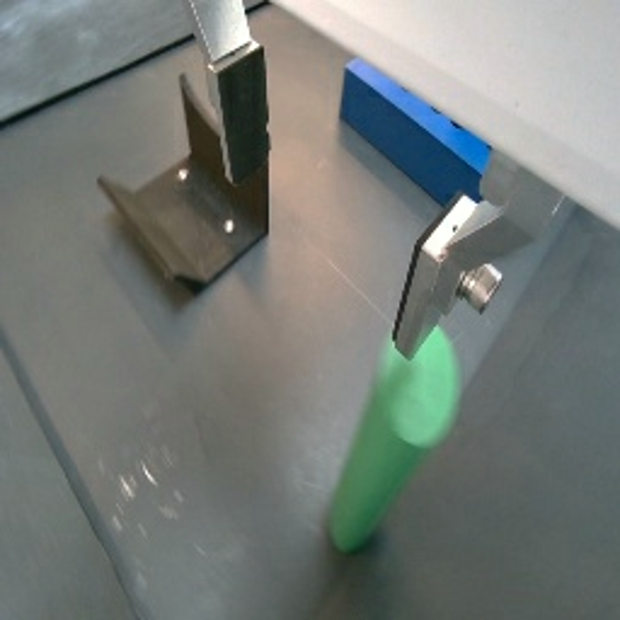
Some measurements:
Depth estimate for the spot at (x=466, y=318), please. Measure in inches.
Roughly 13.7 in from the viewpoint.

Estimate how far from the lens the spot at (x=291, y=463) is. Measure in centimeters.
Around 27.9 cm.

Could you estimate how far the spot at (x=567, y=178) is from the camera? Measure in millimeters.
Somewhere near 66 mm.

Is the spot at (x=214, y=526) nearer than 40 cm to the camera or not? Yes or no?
yes

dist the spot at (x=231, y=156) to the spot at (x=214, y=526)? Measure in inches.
Estimated: 7.5 in.

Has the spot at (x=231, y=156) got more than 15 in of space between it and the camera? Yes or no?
no

